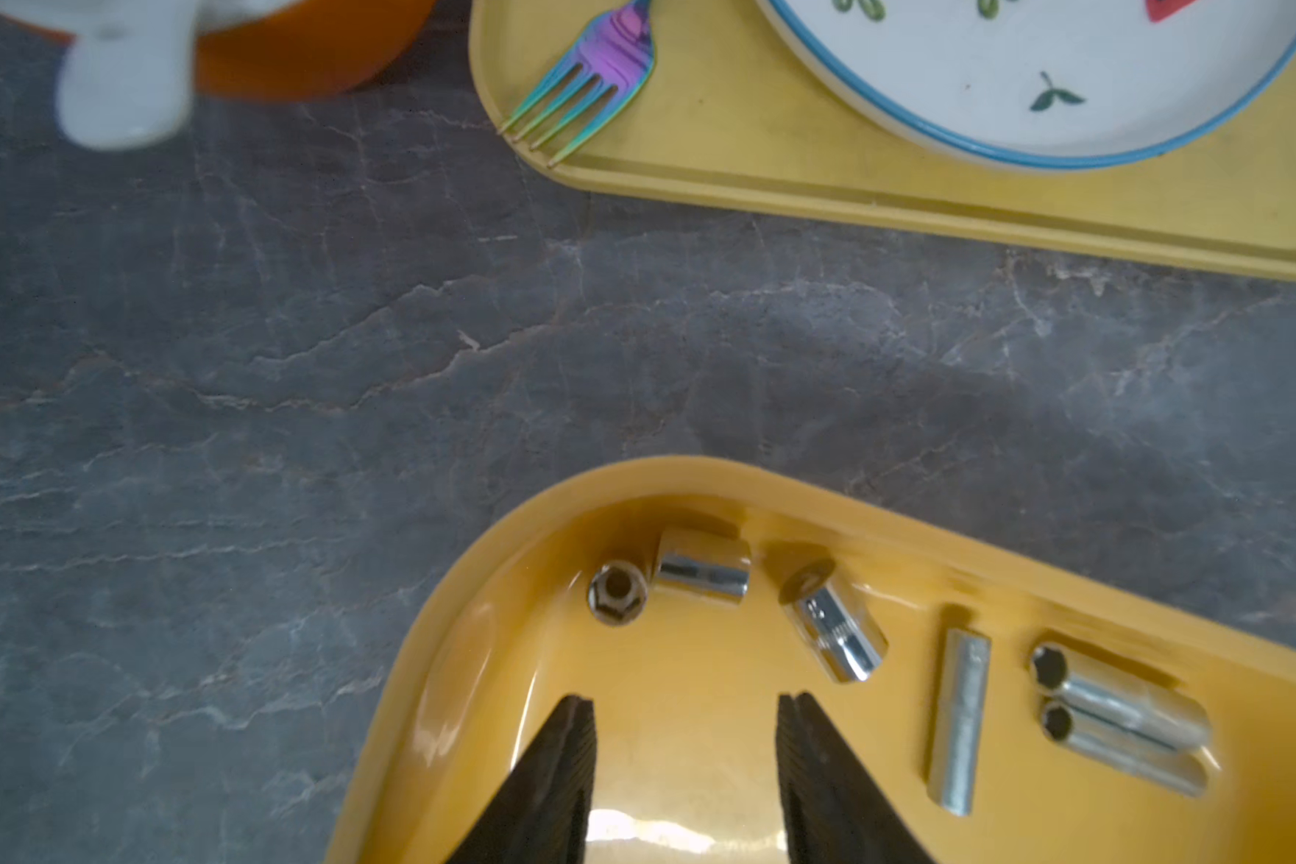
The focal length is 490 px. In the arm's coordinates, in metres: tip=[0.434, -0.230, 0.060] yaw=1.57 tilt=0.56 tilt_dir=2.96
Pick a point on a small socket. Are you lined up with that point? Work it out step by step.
Small socket: at (617, 594)
Going straight down, the gripper lands at: (666, 637)
Error right in the picture: about -0.014 m
Error up in the picture: about 0.015 m
Picture right, in the arm's axes = (cos(yaw), sin(yaw)) = (cos(1.57), sin(1.57)) = (0.001, 1.000)
Picture up, in the arm's axes = (-sin(yaw), cos(yaw)) = (-1.000, 0.001)
Move = error right * picture right + error up * picture up = -0.014 * (0.001, 1.000) + 0.015 * (-1.000, 0.001) = (-0.015, -0.014) m
Goal = tip + move = (0.434, -0.230) + (-0.015, -0.014) = (0.419, -0.244) m
Distance to move = sqrt((-0.015)^2 + (-0.014)^2) = 0.021 m
Lined up (within 0.02 m)? 0.021 >= 0.02, so no
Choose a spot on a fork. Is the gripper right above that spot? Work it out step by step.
Fork: at (608, 64)
Going straight down, the gripper lands at: (666, 637)
Error right in the picture: about -0.018 m
Error up in the picture: about 0.158 m
Picture right, in the arm's axes = (cos(yaw), sin(yaw)) = (cos(1.57), sin(1.57)) = (0.001, 1.000)
Picture up, in the arm's axes = (-sin(yaw), cos(yaw)) = (-1.000, 0.001)
Move = error right * picture right + error up * picture up = -0.018 * (0.001, 1.000) + 0.158 * (-1.000, 0.001) = (-0.158, -0.018) m
Goal = tip + move = (0.434, -0.230) + (-0.158, -0.018) = (0.276, -0.248) m
Distance to move = sqrt((-0.158)^2 + (-0.018)^2) = 0.159 m
Lined up (within 0.02 m)? 0.159 >= 0.02, so no
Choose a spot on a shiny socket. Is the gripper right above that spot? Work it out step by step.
Shiny socket: at (823, 603)
Going straight down, the gripper lands at: (666, 637)
Error right in the picture: about 0.040 m
Error up in the picture: about 0.011 m
Picture right, in the arm's axes = (cos(yaw), sin(yaw)) = (cos(1.57), sin(1.57)) = (0.001, 1.000)
Picture up, in the arm's axes = (-sin(yaw), cos(yaw)) = (-1.000, 0.001)
Move = error right * picture right + error up * picture up = 0.040 * (0.001, 1.000) + 0.011 * (-1.000, 0.001) = (-0.011, 0.040) m
Goal = tip + move = (0.434, -0.230) + (-0.011, 0.040) = (0.423, -0.190) m
Distance to move = sqrt((-0.011)^2 + 0.040^2) = 0.041 m
Lined up (within 0.02 m)? 0.041 >= 0.02, so no
